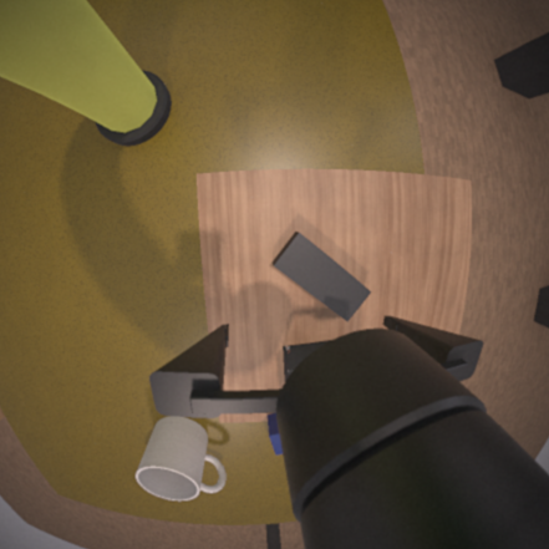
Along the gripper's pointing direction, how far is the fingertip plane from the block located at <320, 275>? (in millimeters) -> around 112 mm
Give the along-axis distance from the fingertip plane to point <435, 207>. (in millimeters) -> around 131 mm
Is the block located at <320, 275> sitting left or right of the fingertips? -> right
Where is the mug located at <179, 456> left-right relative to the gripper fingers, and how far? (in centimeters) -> left: 11.9 cm
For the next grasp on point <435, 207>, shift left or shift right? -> right
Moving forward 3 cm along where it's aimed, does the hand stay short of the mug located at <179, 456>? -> yes
